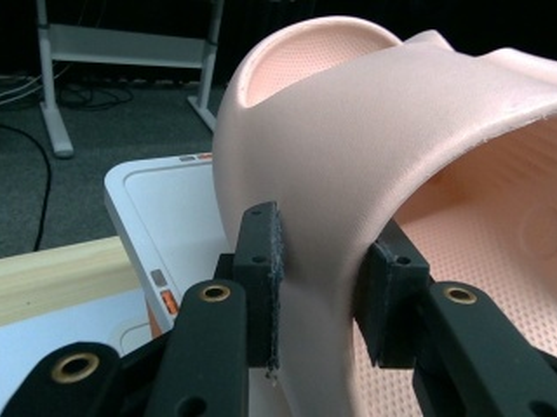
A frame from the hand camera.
Estimate depth: the pale wooden strip at 16,287. (Unit: cm) Answer in a sentence.
It's roughly 34.7 cm from the lens.
Q: distance between the pale wooden strip at 16,287 and the point at 4,200, in cm? Tell me briefly.
Looks like 113.6 cm.
Need the closer of the point at 329,198 and the point at 65,341 to the camera. Tell me briefly.
The point at 329,198, it seems.
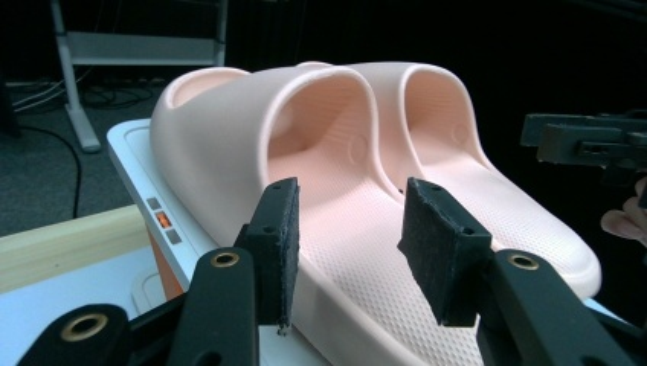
Estimate depth: the slippers at 516,208. (Unit: cm) Answer in a sentence.
It's roughly 19.7 cm from the lens.
Q: distance between the point at 366,115 and the slippers at 516,208, in cm? Tell me briefly.
Looks like 10.6 cm.
Need the closer of the point at 98,98 and the point at 45,282 to the camera. Tell me briefly.
The point at 45,282, it seems.
